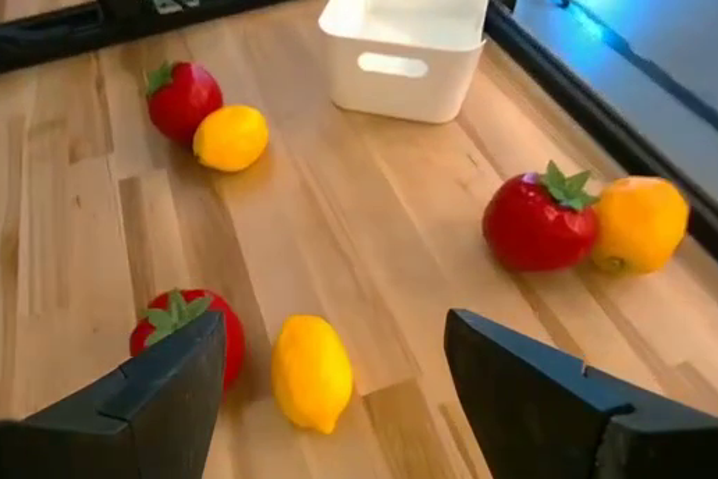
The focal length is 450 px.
Query: Would swinging the camera right bring the red fruit seen at column 184, row 88 closer to the middle of the image?
A. yes
B. no
Result: B
Query: To bring the camera into contact with one of the red fruit seen at column 184, row 88 or the yellow fruit seen at column 310, row 361, which needs less travel?
A. the yellow fruit
B. the red fruit
Result: A
Query: On the horizontal interval spanning the centers of the red fruit seen at column 184, row 88 and the yellow fruit seen at column 310, row 361, which end, right or left, is the red fruit seen at column 184, row 88 at?
A. right
B. left
Result: B
Query: Scrolling through this picture from its lower end, which of the yellow fruit seen at column 310, row 361 or the red fruit seen at column 184, row 88 do you come across first?
A. the yellow fruit
B. the red fruit
Result: A
Query: If I tell someone to run a cable straight from the camera to one object, which needs more cable, the red fruit seen at column 184, row 88 or the yellow fruit seen at column 310, row 361?
A. the yellow fruit
B. the red fruit
Result: B
